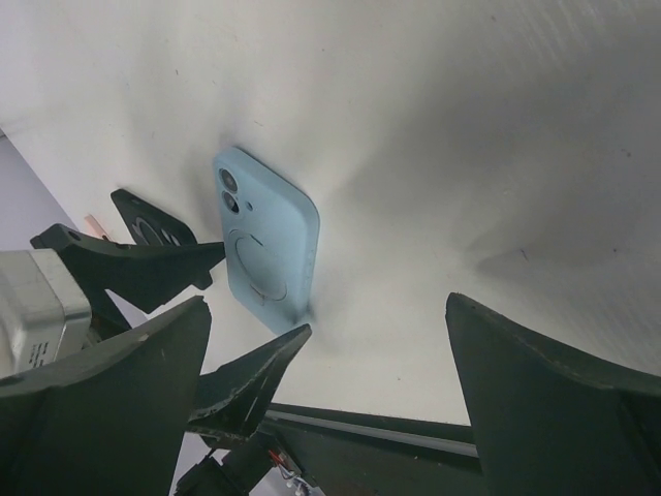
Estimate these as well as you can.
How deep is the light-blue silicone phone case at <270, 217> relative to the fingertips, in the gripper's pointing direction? 7.5 centimetres
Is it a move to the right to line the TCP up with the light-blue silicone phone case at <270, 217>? Nope
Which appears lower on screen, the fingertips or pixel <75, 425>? Pixel <75, 425>
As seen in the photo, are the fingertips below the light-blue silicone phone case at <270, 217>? Yep
